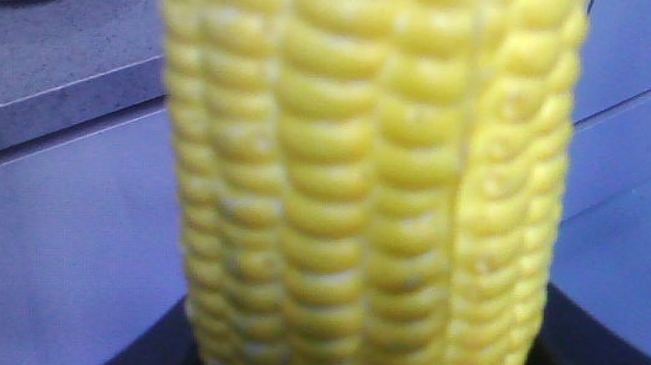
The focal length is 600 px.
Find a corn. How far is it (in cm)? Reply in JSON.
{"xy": [375, 21], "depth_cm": 6.0}
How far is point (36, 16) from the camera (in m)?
0.515
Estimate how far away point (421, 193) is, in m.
0.068
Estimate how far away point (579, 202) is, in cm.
124.4
